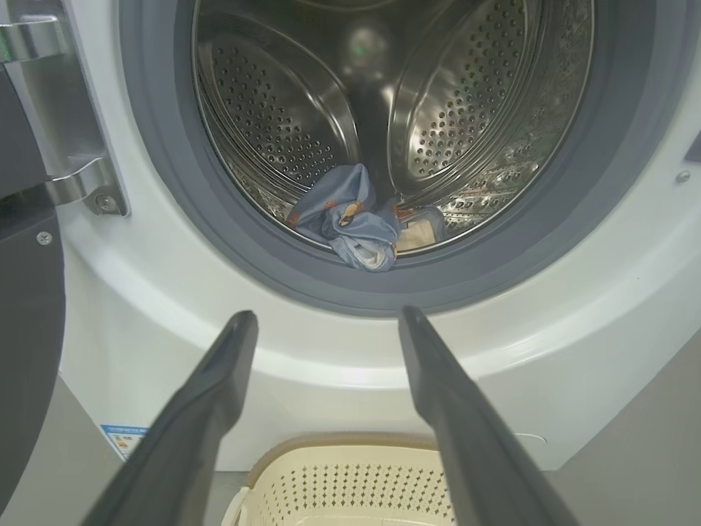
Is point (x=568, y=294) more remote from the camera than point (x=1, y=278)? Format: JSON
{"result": true}
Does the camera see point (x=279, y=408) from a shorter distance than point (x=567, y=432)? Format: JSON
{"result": true}
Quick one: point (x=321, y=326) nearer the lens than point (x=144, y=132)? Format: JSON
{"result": false}
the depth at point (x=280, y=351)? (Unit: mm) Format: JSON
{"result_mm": 318}
